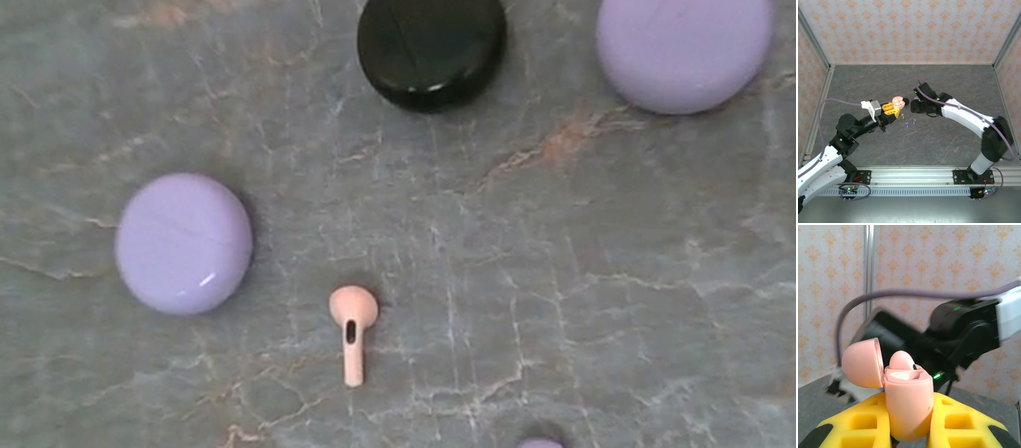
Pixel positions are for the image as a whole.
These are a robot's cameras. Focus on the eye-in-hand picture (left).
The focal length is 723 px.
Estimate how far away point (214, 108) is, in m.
0.266
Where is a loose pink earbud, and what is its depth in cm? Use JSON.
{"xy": [352, 327], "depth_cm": 23.3}
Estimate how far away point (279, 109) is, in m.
0.259
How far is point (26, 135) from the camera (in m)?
0.289
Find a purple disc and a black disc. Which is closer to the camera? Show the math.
Purple disc: pixel (684, 28), depth ≈ 20.3 cm
Black disc: pixel (432, 33), depth ≈ 22.4 cm
Compare the depths: 20.3 < 22.4
Closer to the camera: purple disc
